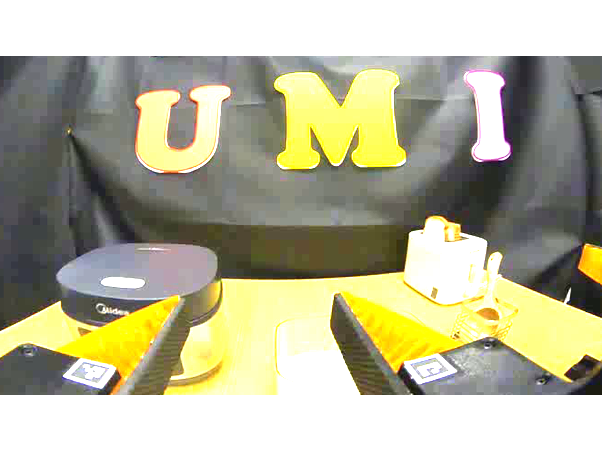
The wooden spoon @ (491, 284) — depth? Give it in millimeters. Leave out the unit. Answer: 373
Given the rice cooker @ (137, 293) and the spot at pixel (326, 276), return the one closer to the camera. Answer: rice cooker @ (137, 293)
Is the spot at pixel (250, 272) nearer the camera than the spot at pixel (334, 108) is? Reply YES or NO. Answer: NO.
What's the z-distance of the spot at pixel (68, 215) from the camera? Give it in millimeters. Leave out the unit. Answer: 734
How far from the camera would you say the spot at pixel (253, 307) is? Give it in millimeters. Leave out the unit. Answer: 611
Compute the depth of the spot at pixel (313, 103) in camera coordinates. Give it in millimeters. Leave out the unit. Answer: 680
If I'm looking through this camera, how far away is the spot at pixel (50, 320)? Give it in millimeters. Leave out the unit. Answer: 383
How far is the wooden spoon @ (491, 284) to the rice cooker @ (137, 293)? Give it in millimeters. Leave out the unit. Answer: 476
